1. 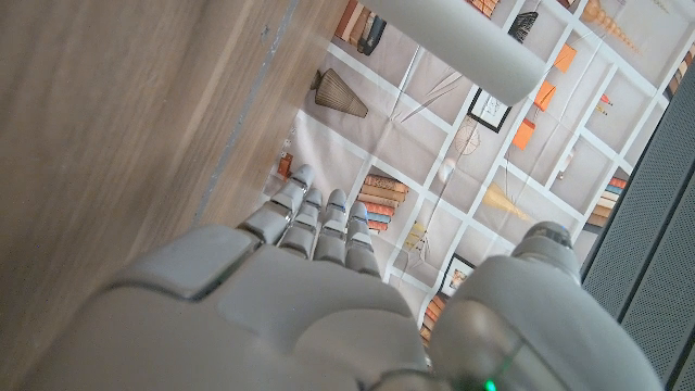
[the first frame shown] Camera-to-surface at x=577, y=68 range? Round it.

60cm

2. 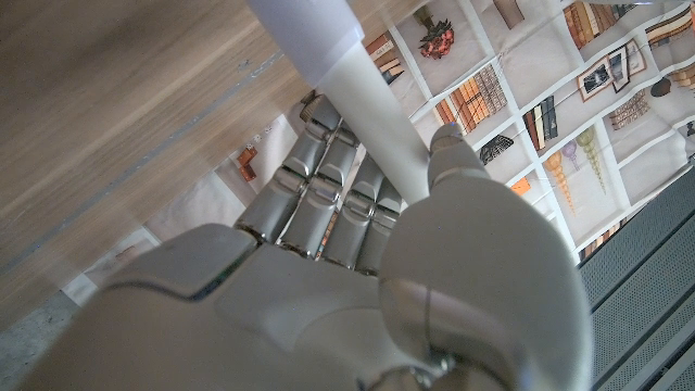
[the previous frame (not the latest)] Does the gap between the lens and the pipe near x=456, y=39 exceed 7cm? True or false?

True

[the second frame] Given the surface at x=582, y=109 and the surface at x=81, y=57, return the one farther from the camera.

The surface at x=582, y=109

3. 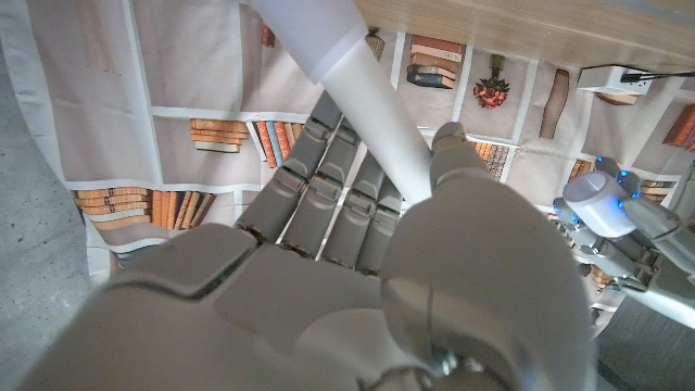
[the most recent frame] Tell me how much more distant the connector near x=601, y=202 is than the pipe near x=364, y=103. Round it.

10cm

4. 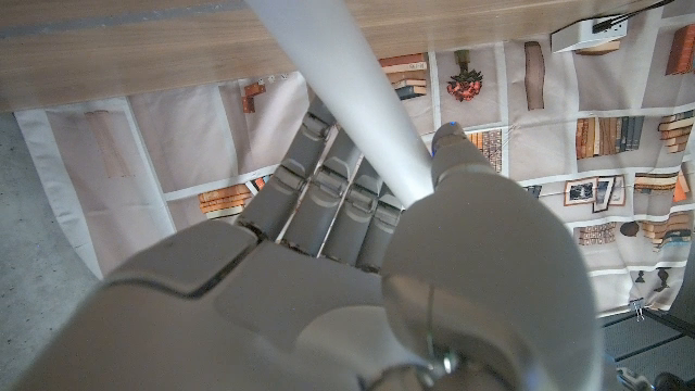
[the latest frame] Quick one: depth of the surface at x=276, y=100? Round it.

54cm

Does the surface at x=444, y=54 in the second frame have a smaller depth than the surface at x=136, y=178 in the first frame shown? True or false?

False

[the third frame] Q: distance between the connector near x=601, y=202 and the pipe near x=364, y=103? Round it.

23cm

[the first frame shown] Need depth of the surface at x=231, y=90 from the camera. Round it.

22cm

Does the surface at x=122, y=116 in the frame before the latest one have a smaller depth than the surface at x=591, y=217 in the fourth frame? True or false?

True

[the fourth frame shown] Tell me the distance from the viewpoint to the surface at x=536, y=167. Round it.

67cm

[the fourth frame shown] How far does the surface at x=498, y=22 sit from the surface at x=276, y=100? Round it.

48cm

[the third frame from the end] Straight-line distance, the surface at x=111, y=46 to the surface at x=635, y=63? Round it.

109cm

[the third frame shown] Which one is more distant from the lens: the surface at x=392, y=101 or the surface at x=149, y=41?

The surface at x=149, y=41

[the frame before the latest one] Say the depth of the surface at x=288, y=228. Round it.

10cm

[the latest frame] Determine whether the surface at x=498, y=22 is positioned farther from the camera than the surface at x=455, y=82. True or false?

False

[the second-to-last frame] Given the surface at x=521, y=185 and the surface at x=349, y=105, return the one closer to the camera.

The surface at x=349, y=105

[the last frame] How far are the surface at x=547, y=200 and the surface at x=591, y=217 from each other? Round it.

17cm

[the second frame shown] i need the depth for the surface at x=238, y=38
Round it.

20cm

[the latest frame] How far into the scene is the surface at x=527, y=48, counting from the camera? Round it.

62cm

